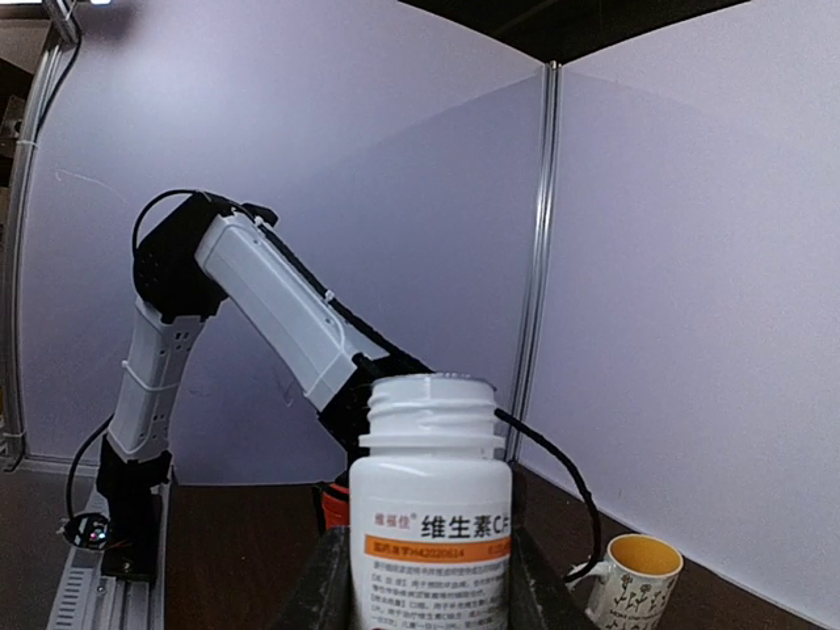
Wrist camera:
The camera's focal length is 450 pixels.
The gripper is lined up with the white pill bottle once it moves 0.001 metres to the left and 0.031 metres up.
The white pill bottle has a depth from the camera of 0.071 metres.
